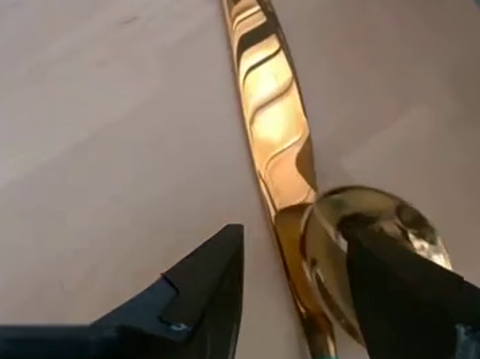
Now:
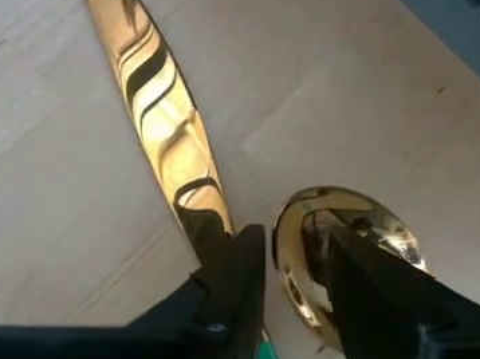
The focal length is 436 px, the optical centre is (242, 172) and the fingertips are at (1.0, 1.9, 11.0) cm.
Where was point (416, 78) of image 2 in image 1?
out of view
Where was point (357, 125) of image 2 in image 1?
[451, 166]
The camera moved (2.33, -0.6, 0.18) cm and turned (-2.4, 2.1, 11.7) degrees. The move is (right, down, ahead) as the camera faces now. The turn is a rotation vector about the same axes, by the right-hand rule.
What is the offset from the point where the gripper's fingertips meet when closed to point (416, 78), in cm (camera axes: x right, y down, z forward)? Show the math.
In image 1: out of view, so can't triangulate
Depth ≈ 14.7 cm
Right of the camera = (x - centre x) · depth / focal length = (416 - 242) · 14.7 / 436 = 5.9 cm
Down from the camera = (y - centre y) · depth / focal length = (78 - 172) · 14.7 / 436 = -3.2 cm
From the fingertips = (right, down, depth) - fingertips = (5.9, -3.2, 14.7) - (1.0, 1.9, 11.0) = (4.9, -5.1, 3.7) cm
If I closed now, would that point be between the fingertips? no
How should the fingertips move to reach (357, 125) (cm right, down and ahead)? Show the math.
In image 1: (451, 166)
Lens distortion: small
With the camera's turn undone = (451, 166) rotated by (2.4, -2.1, -11.7) degrees = (425, 108)
Disparity in x = 425 - 357 = 68 px
Pixels from centre = 425 - 242 = 183 px
Depth = (focal length · move right - pixels from centre · move ahead) / disparity = (436 · 2.33 - 183 · 0.18) / 68 = (1015.88 - 32.94) / 68 = 982.94 / 68 = 14.5 cm
Right of the camera = (x - centre x) · depth / focal length = (357 - 242) · 14.5 / 436 = 3.8 cm
Down from the camera = (y - centre y) · depth / focal length = (125 - 172) · 14.5 / 436 = -1.6 cm
From the fingertips = (right, down, depth) - fingertips = (3.8, -1.6, 14.5) - (1.0, 1.9, 11.0) = (2.8, -3.5, 3.5) cm
If I closed now, would that point be between the fingertips? no
